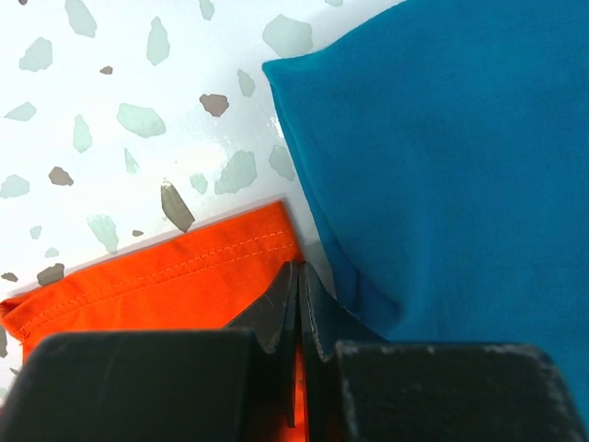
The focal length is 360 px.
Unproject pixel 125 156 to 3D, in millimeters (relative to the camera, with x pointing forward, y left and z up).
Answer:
(149, 73, 29)

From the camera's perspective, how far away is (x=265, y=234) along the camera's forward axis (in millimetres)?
150

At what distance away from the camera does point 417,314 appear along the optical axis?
14.4cm

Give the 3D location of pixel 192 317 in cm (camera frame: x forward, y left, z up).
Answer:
(16.8, 5.1, -4.2)

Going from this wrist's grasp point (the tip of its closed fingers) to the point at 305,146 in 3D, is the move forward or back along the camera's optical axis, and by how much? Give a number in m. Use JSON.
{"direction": "back", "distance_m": 0.019}

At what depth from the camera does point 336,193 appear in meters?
0.14

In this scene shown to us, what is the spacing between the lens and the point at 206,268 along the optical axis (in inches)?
6.27

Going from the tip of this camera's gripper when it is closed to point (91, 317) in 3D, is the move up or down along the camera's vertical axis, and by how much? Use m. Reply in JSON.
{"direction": "down", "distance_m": 0.026}

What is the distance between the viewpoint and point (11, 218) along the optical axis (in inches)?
6.56

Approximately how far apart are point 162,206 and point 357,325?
10.6 cm

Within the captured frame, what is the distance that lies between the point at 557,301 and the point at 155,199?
167 mm

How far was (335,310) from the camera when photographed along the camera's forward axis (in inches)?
3.65

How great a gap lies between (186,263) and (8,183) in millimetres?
88

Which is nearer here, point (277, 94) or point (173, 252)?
point (277, 94)

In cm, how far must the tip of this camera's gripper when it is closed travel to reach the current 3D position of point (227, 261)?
3.2

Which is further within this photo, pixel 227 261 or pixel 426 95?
pixel 227 261

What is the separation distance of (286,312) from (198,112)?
0.291 feet

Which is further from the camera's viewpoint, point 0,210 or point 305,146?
point 0,210

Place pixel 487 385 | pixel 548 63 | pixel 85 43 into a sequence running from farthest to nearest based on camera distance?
pixel 85 43, pixel 548 63, pixel 487 385

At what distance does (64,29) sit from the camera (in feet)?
0.44

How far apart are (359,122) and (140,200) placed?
0.10 m

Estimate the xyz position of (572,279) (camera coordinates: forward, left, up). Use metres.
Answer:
(0.136, -0.103, -0.020)

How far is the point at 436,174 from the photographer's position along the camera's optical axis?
0.13 m

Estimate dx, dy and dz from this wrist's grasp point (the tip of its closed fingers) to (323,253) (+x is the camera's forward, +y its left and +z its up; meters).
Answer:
(0.003, -0.010, 0.007)

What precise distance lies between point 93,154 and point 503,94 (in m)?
0.16

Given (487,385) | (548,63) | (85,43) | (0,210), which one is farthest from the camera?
(0,210)

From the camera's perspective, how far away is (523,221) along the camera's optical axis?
0.13 metres
